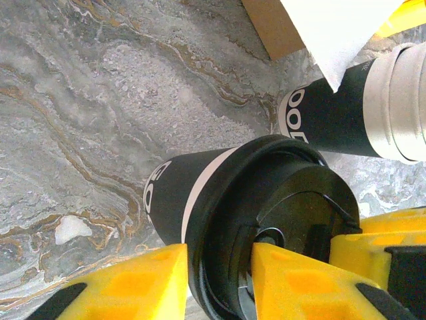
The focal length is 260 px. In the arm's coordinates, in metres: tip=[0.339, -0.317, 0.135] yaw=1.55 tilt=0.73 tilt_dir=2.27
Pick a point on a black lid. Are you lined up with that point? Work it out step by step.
Black lid: pixel (293, 220)
Going straight down, the gripper lands at: (220, 258)
Gap right in the picture ≈ 0.030 m
Gap up in the picture ≈ 0.012 m
Picture right, in the arm's axes = (cos(yaw), sin(yaw)) = (cos(1.55), sin(1.55)) = (0.021, 1.000)
Picture up, in the arm's axes = (-sin(yaw), cos(yaw)) = (-1.000, 0.021)
Move = gap right × picture right + gap up × picture up = 0.030 × (0.021, 1.000) + 0.012 × (-1.000, 0.021) = (-0.011, 0.030) m
New position = tip + move = (0.339, -0.317) + (-0.011, 0.030) = (0.328, -0.287) m
Distance to move = √((-0.011)² + 0.030²) = 0.032 m
Lined up (within 0.02 m)? 0.032 ≥ 0.02, so no
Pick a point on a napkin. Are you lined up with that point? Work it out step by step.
Napkin: pixel (333, 33)
Going straight down, the gripper lands at: (220, 258)
Gap right in the picture ≈ 0.127 m
Gap up in the picture ≈ 0.131 m
Picture right, in the arm's axes = (cos(yaw), sin(yaw)) = (cos(1.55), sin(1.55)) = (0.021, 1.000)
Picture up, in the arm's axes = (-sin(yaw), cos(yaw)) = (-1.000, 0.021)
Move = gap right × picture right + gap up × picture up = 0.127 × (0.021, 1.000) + 0.131 × (-1.000, 0.021) = (-0.128, 0.130) m
New position = tip + move = (0.339, -0.317) + (-0.128, 0.130) = (0.211, -0.187) m
Distance to move = √((-0.128)² + 0.130²) = 0.182 m
Lined up (within 0.02 m)? 0.182 ≥ 0.02, so no
